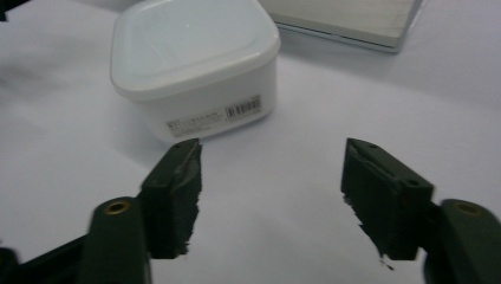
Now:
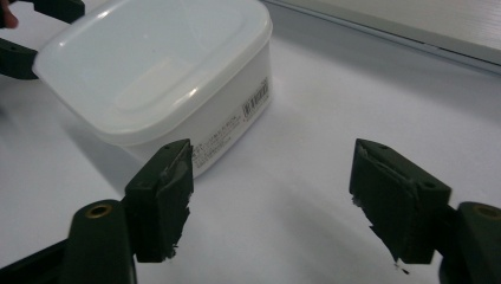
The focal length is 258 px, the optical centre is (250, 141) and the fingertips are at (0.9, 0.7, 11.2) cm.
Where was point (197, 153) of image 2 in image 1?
[175, 126]
